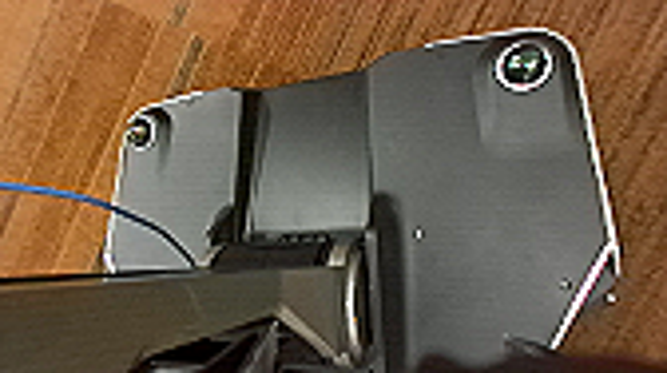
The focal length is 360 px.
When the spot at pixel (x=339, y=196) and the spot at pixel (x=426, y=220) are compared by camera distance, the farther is the spot at pixel (x=339, y=196).
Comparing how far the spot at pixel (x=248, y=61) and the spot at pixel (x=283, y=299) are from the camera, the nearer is the spot at pixel (x=283, y=299).
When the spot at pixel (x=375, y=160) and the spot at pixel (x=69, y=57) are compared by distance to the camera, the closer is the spot at pixel (x=375, y=160).
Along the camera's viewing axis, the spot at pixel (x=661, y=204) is 55.4 cm out.
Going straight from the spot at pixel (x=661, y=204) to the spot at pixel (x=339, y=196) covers 50.8 cm.
